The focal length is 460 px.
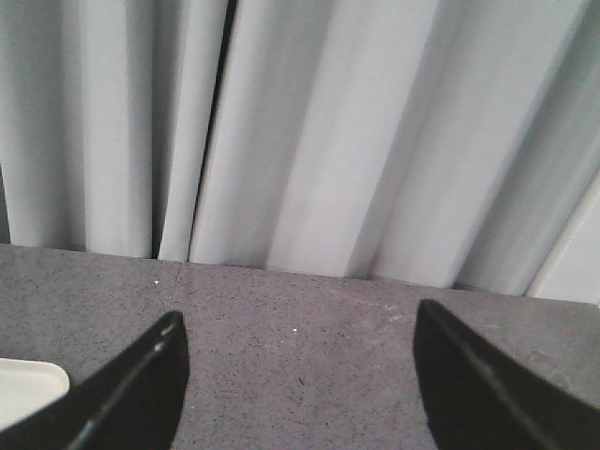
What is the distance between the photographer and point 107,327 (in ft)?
1.791

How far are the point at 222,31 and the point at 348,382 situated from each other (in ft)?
1.400

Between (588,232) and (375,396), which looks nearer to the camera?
(375,396)

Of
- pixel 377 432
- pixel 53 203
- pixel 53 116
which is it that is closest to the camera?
pixel 377 432

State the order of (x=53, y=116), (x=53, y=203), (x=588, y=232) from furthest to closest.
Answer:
(x=588, y=232), (x=53, y=203), (x=53, y=116)

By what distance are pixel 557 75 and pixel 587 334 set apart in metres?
0.385

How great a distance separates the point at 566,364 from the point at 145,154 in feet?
2.049

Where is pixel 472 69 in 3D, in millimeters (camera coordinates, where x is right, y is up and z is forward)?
(218, 180, 580)

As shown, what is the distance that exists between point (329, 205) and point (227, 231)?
0.489 ft

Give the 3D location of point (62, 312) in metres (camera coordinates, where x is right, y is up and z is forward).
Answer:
(-0.278, -0.117, 0.552)

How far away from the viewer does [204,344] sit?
55.2cm

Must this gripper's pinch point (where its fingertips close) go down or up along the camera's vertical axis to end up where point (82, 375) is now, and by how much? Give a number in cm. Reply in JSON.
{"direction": "down", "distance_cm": 13.7}

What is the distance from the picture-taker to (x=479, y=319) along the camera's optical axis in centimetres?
68.1

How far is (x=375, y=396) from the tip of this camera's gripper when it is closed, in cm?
46.5

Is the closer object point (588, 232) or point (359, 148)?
point (359, 148)

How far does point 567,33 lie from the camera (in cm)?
53.2

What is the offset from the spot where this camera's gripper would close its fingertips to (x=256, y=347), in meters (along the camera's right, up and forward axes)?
(-0.053, -0.130, 0.446)

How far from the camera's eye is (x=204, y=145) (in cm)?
58.2

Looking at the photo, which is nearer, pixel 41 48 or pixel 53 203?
pixel 41 48

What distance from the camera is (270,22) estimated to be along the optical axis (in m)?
0.510

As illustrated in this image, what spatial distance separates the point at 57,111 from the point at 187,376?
563mm

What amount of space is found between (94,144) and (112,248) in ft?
0.514

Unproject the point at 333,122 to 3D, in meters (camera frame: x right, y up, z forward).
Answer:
(0.047, 0.119, 0.600)

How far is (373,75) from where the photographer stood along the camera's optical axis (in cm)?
55.4

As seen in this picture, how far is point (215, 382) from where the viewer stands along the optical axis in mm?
513

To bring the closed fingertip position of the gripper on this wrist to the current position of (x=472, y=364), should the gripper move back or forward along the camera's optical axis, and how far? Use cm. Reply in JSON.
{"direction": "back", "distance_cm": 3.4}

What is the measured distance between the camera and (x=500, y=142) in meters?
0.606
